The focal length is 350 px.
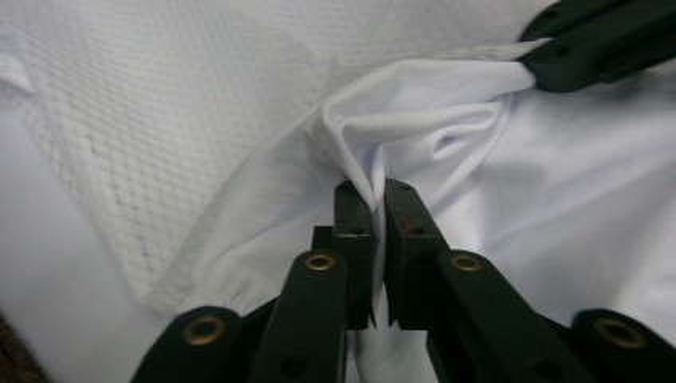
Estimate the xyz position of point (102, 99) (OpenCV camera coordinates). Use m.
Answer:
(-0.138, -0.054, 0.201)

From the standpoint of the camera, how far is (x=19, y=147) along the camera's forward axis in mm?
190

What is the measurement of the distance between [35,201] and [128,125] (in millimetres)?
62

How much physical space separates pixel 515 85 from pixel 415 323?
0.234ft

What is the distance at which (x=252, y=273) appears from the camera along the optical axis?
16.5 cm

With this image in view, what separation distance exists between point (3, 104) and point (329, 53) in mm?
190

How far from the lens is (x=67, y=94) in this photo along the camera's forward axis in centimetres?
19.9

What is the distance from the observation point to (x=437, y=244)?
74 millimetres

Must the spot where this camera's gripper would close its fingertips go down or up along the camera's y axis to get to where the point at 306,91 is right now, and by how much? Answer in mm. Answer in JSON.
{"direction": "up", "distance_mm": 69}

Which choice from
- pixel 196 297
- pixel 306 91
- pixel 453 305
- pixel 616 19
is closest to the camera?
pixel 453 305

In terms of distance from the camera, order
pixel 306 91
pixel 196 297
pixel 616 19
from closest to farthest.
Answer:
pixel 616 19 → pixel 196 297 → pixel 306 91

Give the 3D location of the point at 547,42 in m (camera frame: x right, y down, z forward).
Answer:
(0.066, -0.047, 0.108)

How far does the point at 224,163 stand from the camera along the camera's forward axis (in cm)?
19.7

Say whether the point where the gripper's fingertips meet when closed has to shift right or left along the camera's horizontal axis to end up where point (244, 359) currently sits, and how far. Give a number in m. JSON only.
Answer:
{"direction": "left", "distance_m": 0.025}

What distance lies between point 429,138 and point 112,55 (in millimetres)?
210

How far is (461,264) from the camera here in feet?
0.226

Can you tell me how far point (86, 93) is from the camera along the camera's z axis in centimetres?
20.1

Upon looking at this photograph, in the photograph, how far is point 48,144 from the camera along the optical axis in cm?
19.1

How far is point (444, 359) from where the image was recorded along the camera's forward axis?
0.066 meters

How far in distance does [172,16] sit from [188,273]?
163 millimetres

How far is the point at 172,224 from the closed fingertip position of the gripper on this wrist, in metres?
0.122

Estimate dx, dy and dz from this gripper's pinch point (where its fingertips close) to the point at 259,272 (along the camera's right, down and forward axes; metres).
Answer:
(-0.047, 0.031, 0.051)

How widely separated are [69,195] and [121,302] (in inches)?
2.59

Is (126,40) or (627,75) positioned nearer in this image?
(627,75)

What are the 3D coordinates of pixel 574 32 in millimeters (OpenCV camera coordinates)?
(71, -48, 103)

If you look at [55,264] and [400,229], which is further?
[55,264]

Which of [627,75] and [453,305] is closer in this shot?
[453,305]
